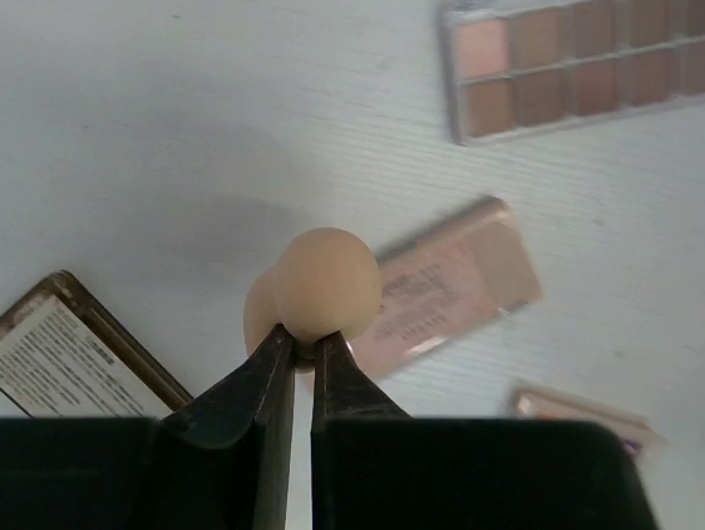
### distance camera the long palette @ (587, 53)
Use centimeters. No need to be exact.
19 centimeters.

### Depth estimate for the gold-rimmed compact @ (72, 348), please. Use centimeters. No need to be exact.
19 centimeters.

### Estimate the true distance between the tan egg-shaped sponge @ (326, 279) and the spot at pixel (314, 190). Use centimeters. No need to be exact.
7 centimeters.

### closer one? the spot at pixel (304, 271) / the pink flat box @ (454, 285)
The spot at pixel (304, 271).

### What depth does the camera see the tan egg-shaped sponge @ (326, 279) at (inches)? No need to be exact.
5 inches.

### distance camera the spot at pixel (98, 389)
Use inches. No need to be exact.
8 inches.

